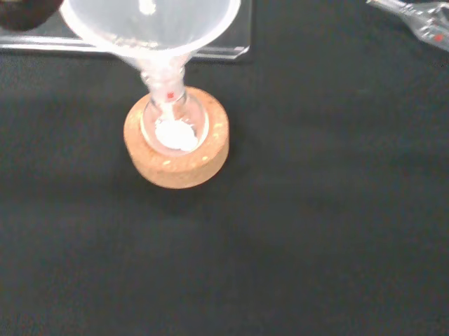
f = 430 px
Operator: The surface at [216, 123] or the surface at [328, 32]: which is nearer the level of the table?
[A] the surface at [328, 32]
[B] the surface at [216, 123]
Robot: [A]
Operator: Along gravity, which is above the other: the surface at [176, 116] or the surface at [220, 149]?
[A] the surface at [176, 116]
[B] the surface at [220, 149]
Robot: [A]
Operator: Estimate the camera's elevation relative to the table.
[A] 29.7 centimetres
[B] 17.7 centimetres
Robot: [A]
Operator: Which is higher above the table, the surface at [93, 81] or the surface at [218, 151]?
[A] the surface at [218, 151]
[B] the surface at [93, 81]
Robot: [A]
